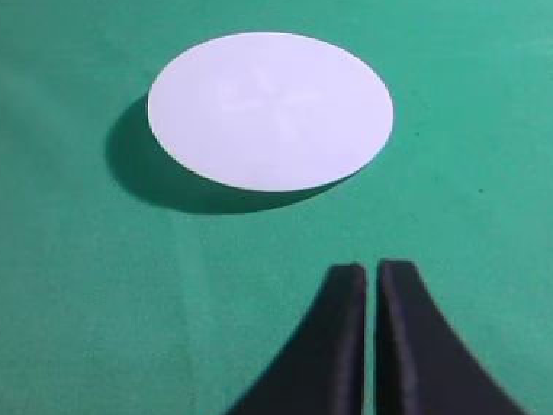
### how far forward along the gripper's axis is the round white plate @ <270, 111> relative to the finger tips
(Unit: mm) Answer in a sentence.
Along where the gripper points, the separation between its tips and the round white plate is 223 millimetres.

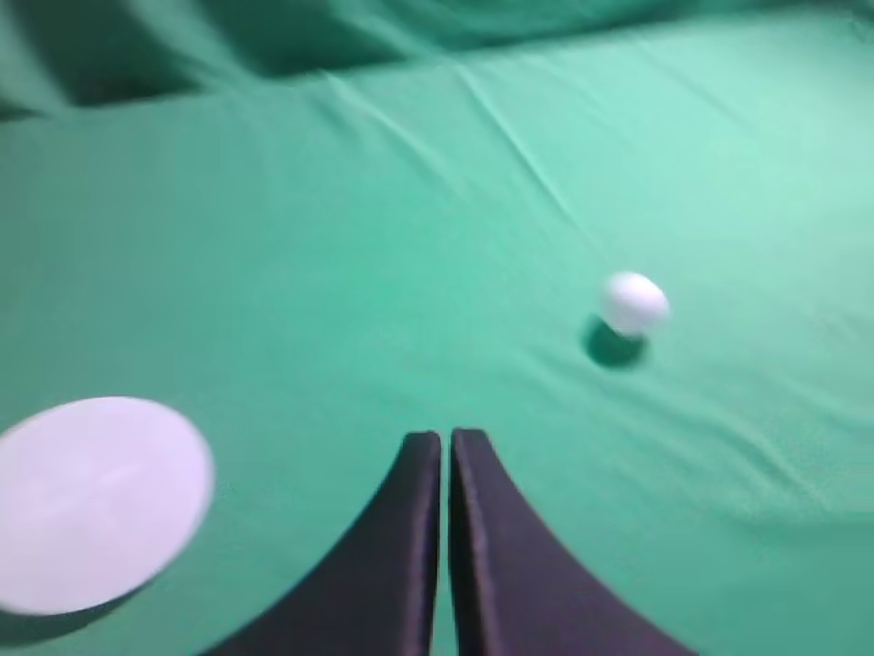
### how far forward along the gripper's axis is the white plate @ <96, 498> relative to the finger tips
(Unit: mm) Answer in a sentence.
Along where the gripper points, the separation between its tips and the white plate @ <96, 498> is 185 millimetres.

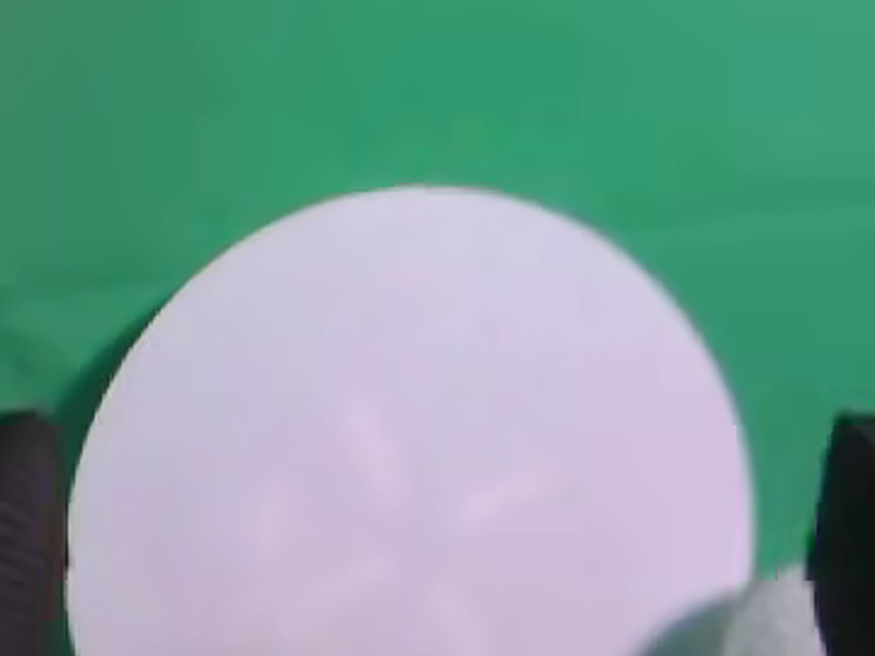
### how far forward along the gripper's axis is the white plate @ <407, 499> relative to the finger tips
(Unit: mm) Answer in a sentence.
Along where the gripper points, the separation between its tips and the white plate @ <407, 499> is 70 millimetres.

